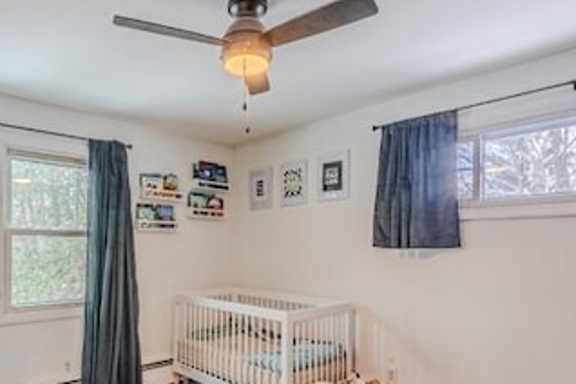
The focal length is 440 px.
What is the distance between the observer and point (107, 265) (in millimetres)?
3129

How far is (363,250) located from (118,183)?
195 centimetres

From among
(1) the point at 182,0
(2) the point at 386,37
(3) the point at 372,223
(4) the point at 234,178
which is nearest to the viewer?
(1) the point at 182,0

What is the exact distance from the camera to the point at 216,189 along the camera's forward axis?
13.9 ft

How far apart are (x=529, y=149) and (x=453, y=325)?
1.12m

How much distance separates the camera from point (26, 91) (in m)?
2.84

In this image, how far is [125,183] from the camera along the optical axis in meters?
3.37

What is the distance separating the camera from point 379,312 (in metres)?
3.16

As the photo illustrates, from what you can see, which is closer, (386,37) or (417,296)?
(386,37)

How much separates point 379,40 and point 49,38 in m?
1.65

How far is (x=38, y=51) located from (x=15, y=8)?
0.42 m

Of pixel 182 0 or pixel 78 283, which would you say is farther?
pixel 78 283

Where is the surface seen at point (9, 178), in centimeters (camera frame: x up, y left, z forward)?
(9, 198, 290)

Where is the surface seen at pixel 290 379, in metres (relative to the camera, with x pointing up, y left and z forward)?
(-1.20, 0.00, 2.66)

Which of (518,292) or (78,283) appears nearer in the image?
(518,292)

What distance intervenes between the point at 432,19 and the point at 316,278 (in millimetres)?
2083

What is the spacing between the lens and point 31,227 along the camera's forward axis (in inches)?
117

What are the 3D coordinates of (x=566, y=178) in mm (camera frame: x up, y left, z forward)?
(41, -1462, 2600)

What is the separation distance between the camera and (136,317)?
3276 mm

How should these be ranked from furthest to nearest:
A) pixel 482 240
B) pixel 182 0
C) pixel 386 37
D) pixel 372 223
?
pixel 372 223 → pixel 482 240 → pixel 386 37 → pixel 182 0

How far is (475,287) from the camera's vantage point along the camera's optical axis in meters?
2.77

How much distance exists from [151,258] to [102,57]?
180 cm

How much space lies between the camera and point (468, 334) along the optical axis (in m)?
2.76
